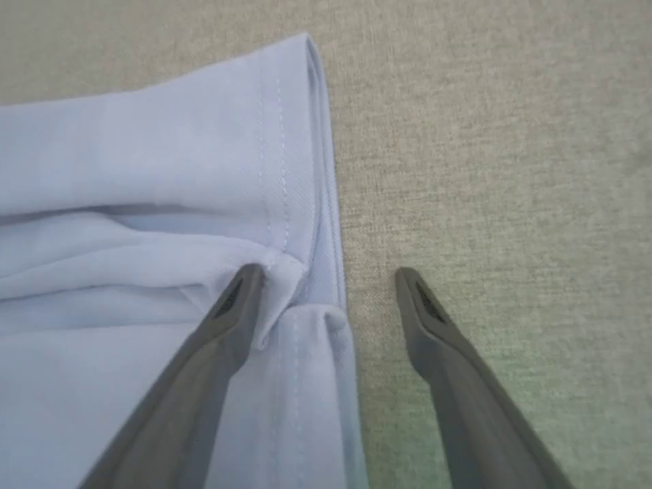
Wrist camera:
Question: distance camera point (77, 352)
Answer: 4.7 in

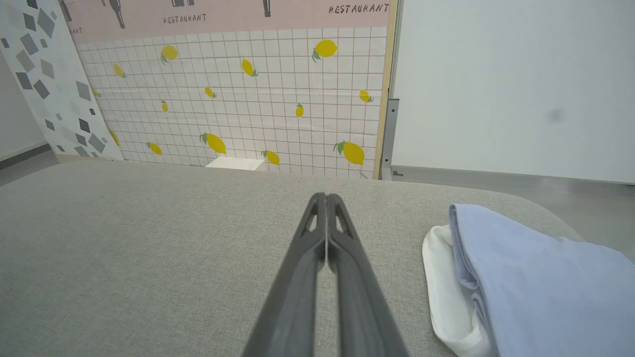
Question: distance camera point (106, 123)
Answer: 44.9 in

